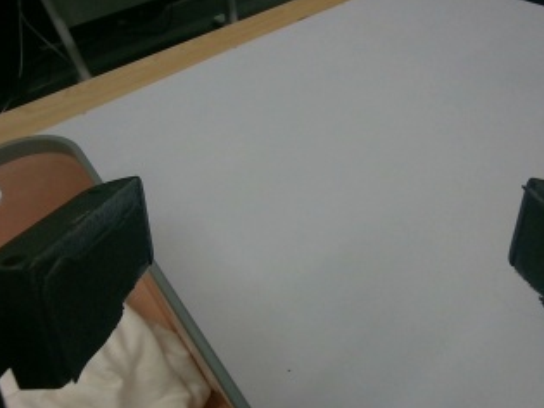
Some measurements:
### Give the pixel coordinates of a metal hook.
Metal hook not found

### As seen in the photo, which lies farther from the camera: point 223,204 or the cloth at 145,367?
Point 223,204

